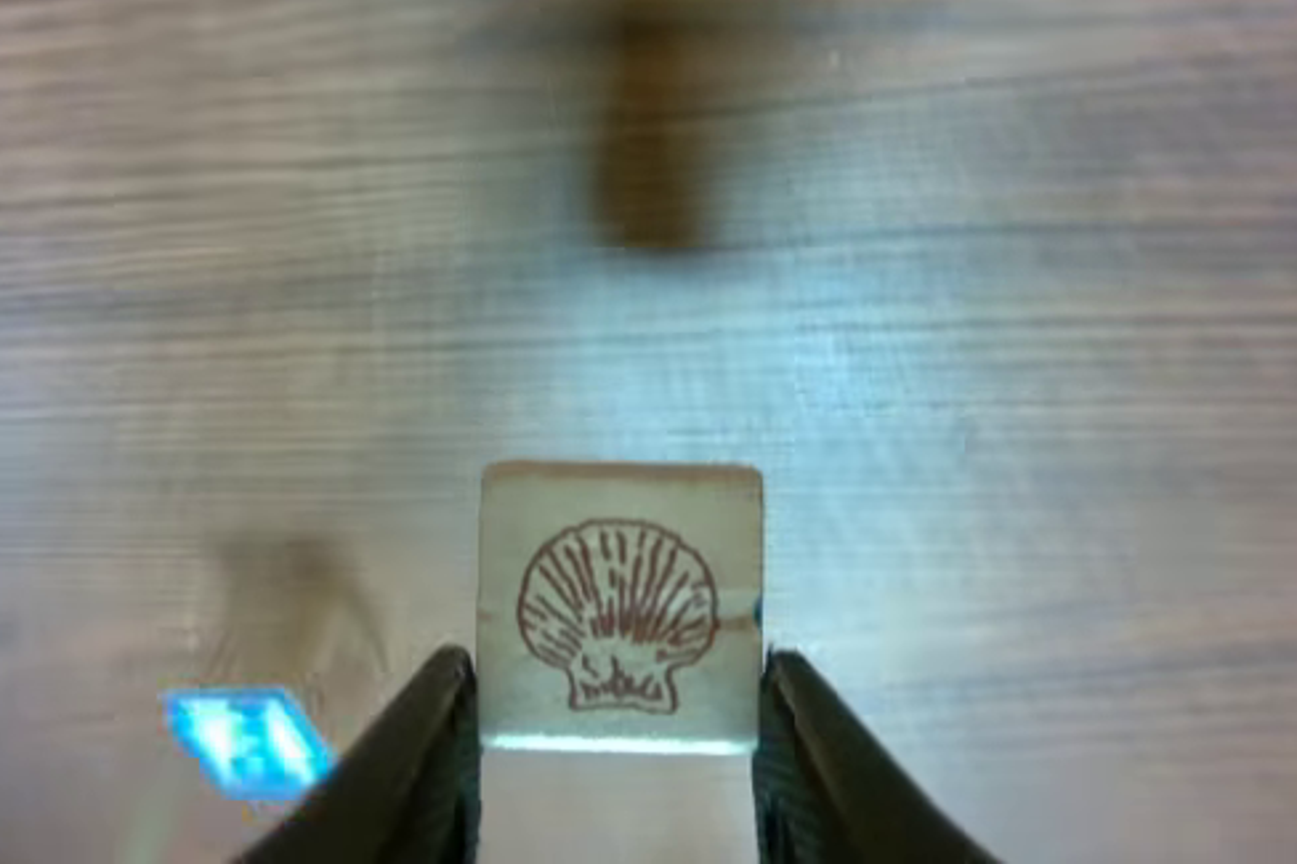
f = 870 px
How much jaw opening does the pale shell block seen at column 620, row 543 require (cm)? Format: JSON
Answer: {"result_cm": 2.8}
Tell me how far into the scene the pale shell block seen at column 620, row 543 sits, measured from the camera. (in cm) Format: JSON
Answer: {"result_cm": 9.0}
